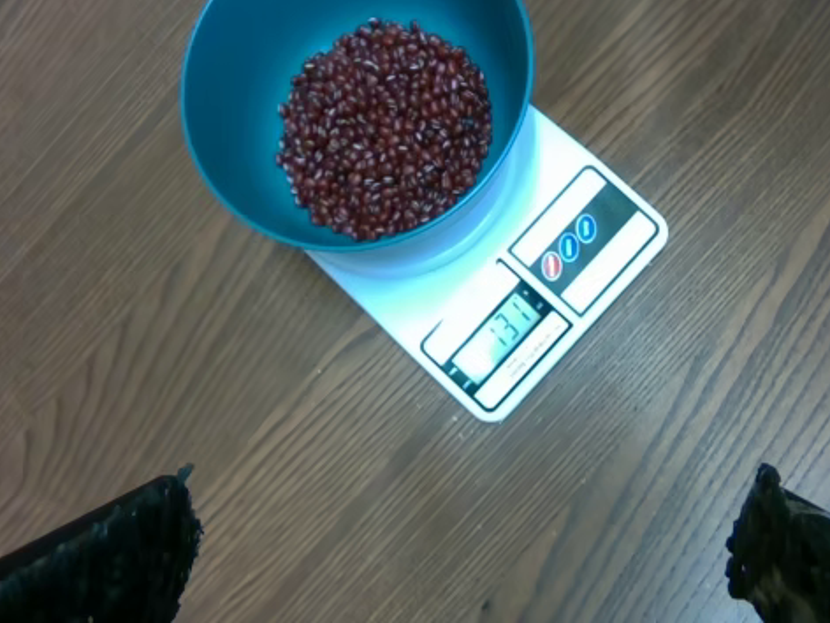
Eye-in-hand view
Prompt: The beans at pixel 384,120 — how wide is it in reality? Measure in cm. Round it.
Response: about 12 cm

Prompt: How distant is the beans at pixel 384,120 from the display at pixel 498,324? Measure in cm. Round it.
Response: about 13 cm

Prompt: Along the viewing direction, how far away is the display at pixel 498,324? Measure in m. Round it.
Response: about 0.32 m

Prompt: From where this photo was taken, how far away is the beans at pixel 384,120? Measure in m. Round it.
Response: about 0.31 m

